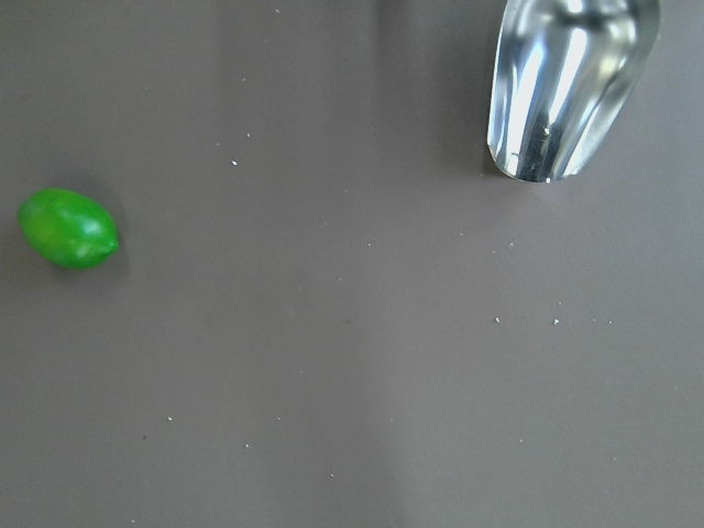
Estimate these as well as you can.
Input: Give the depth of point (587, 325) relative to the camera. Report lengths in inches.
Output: Point (587, 325) sits about 14 inches away.
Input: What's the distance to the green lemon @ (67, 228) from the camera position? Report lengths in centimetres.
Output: Roughly 35 centimetres from the viewpoint.
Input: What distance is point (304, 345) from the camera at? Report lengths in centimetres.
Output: Roughly 38 centimetres from the viewpoint.
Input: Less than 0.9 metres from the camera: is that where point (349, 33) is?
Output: yes
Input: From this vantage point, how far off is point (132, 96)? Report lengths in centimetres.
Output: Approximately 39 centimetres.
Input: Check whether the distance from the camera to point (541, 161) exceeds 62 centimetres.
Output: no
